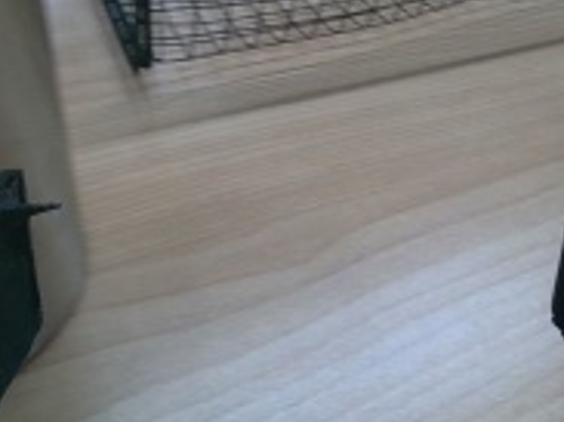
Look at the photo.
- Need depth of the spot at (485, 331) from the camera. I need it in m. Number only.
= 0.213
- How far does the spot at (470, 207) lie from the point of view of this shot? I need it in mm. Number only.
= 242
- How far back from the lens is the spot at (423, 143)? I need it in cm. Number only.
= 25.9
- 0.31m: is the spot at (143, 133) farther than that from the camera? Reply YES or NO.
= NO
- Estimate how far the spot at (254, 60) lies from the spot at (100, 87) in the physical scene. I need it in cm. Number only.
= 6.3
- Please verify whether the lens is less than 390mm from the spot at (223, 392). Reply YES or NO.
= YES
